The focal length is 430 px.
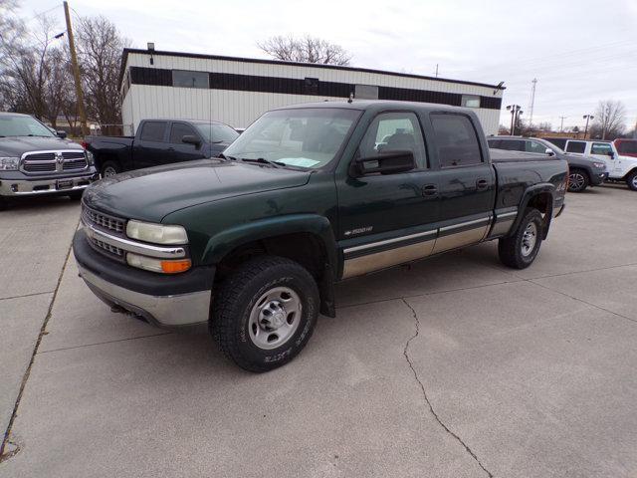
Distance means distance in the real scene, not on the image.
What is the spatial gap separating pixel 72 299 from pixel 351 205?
9.76 feet

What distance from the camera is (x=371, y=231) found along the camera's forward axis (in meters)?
3.49

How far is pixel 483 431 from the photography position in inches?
98.4

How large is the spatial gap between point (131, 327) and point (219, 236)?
1.68 m

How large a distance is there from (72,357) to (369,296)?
273 centimetres

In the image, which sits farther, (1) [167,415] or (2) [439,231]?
(2) [439,231]

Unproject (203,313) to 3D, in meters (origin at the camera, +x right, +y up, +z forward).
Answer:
(-0.71, -0.46, 2.65)

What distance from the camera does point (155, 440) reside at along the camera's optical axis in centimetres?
239

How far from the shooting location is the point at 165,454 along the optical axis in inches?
90.3

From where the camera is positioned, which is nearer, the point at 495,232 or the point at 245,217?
the point at 245,217

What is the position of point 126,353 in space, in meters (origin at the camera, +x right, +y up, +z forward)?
(-1.47, -0.88, 3.29)

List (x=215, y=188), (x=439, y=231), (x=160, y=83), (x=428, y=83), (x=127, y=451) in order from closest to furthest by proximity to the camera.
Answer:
1. (x=127, y=451)
2. (x=215, y=188)
3. (x=439, y=231)
4. (x=160, y=83)
5. (x=428, y=83)

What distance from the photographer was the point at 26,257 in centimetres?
542

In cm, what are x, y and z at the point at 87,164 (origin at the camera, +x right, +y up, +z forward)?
(-473, 152, 874)

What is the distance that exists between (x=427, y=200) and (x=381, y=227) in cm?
60

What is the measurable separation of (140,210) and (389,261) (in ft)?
6.86

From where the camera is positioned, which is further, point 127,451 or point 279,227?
point 279,227

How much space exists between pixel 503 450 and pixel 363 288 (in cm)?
250

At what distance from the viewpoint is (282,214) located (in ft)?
9.48

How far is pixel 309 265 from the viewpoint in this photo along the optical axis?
336cm

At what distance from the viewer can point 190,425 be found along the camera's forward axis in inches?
99.3

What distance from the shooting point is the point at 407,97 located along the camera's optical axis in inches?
1061

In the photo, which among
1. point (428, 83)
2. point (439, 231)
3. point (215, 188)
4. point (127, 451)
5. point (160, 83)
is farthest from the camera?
point (428, 83)
